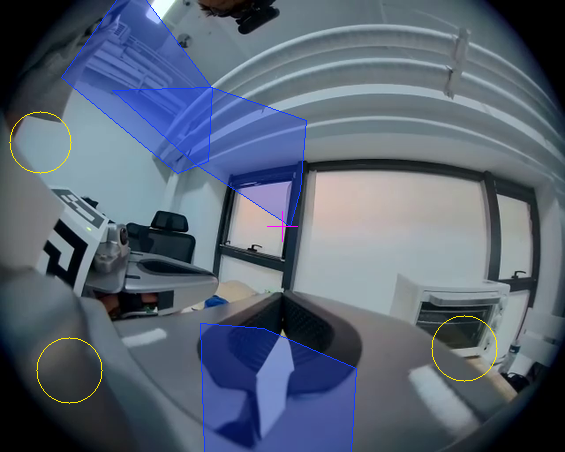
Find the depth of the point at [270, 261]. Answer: approximately 111.1 cm
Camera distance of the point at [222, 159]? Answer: approximately 122.0 cm
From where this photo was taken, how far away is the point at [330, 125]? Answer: approximately 73.7 cm
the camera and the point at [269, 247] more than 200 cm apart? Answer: no
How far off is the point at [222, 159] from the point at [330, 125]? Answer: approximately 105.3 cm
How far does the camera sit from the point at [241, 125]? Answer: approximately 96.7 cm
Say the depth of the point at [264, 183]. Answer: approximately 128.1 cm
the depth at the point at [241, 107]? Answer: approximately 73.1 cm
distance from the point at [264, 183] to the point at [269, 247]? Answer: approximately 63.3 cm
